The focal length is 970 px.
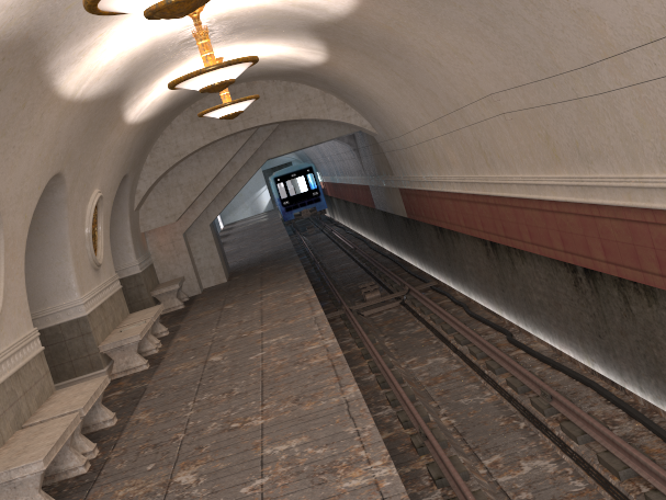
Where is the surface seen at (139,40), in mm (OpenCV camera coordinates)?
(-2126, -2316, 10533)

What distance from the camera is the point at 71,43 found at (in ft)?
28.3

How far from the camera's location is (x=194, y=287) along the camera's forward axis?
70.4 feet

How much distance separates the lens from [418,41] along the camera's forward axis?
10.7 m

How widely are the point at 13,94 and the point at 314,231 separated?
36950 mm

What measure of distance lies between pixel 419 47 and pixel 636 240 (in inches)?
156

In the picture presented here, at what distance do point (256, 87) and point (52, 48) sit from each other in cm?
1150

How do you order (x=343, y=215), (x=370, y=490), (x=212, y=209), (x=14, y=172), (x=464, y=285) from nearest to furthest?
1. (x=370, y=490)
2. (x=14, y=172)
3. (x=464, y=285)
4. (x=212, y=209)
5. (x=343, y=215)

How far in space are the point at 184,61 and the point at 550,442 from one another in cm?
752

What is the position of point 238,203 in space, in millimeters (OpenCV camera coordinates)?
(-5602, -2766, 57411)

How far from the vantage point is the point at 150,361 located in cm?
1398

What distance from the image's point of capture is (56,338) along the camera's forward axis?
13197mm

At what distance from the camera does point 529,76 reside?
8698 mm

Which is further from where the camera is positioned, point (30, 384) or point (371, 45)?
point (371, 45)

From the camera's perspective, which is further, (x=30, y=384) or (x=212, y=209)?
(x=212, y=209)

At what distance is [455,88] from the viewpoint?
37.2 ft

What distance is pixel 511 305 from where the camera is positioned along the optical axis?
14.0 meters

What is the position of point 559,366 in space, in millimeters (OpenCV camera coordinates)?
(2513, 1301, 11155)

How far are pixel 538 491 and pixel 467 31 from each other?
4.13 meters

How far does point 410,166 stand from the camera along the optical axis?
59.4 feet

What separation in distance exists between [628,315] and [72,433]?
5.18 metres

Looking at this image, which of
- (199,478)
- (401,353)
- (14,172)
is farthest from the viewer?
(401,353)

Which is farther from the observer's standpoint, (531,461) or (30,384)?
(30,384)
